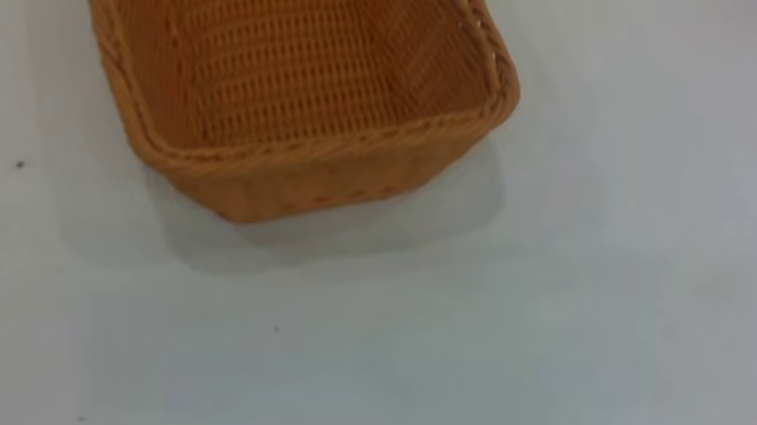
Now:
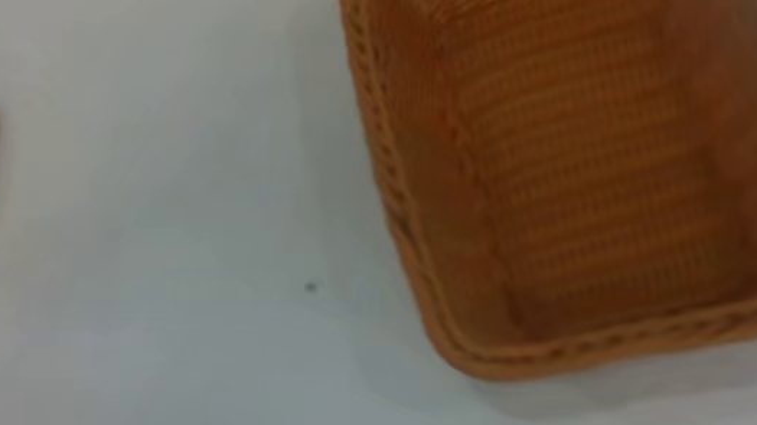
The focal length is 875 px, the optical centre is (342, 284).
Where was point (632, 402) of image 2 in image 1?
[315, 260]
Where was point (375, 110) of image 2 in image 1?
out of view
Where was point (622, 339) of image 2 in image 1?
[300, 147]
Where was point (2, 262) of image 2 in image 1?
out of view
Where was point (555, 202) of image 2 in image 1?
[262, 104]
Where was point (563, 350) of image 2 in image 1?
[250, 153]
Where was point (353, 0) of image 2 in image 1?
out of view
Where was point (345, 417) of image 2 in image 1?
[46, 272]
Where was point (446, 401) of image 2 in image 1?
[149, 259]
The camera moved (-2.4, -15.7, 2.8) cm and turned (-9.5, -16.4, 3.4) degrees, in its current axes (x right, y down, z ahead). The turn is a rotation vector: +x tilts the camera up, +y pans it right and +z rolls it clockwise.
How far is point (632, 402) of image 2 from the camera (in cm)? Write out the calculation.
In image 1: (315, 260)
Lens distortion: small
Corrected for the turn = (315, 260) rotated by (9.5, 16.4, -3.4) degrees = (567, 103)
Parallax in y = 103 − 402 = -299 px
Pixels from centre = 103 − 284 = -181 px
Depth = (focal length × move down − pixels from centre × move ahead) / parallax = (875 × (-15.7) − (-181) × 2.8) / (-299) = (-13737.5 − (-506.8)) / (-299) = -13230.7 / (-299) = 44.2 cm
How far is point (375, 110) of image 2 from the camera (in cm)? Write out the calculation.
In image 1: out of view, so can't triangulate
Depth by eye ≈ 42.6 cm
